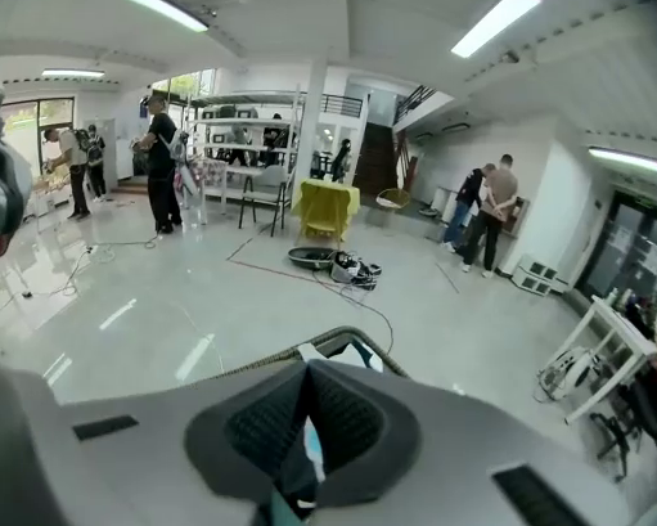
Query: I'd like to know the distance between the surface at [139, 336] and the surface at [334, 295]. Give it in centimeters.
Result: 135.3 centimeters
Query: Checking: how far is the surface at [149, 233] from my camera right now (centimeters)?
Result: 172.9 centimeters
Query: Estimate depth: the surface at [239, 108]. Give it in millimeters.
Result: 2515 millimeters
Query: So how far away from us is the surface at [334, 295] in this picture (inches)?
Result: 59.9 inches
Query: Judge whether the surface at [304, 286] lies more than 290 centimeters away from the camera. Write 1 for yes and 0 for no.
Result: 0
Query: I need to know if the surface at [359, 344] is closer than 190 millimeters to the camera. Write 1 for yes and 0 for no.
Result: 0
